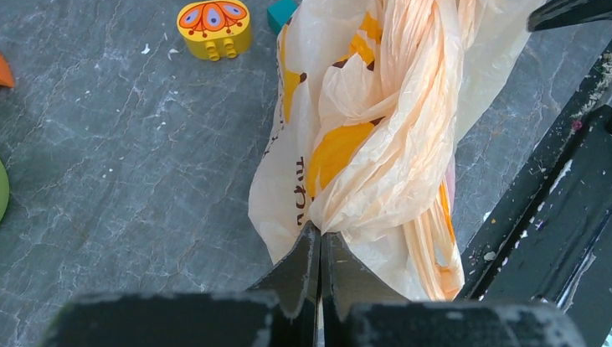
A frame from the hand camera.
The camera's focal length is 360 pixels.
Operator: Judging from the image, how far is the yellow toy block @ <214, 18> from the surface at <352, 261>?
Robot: 29.4 cm
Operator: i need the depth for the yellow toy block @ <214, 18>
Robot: 32.6 cm
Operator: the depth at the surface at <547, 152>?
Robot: 35.4 cm
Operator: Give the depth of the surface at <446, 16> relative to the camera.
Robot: 14.2 cm
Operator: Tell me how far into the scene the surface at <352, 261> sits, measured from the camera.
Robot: 9.8 cm
